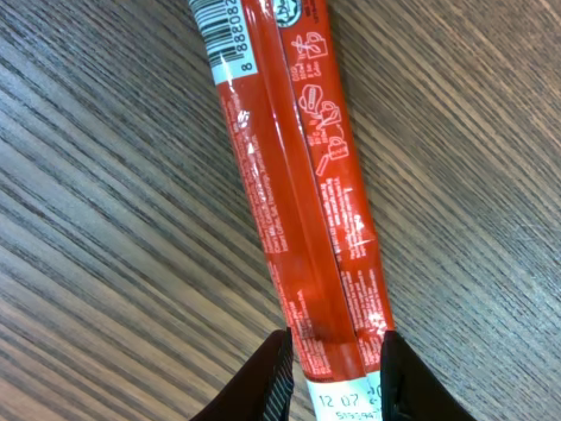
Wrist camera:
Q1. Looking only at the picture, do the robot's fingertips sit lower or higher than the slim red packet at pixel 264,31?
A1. lower

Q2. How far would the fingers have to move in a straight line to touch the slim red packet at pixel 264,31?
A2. 77 millimetres

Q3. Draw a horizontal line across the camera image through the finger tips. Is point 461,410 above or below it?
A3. below

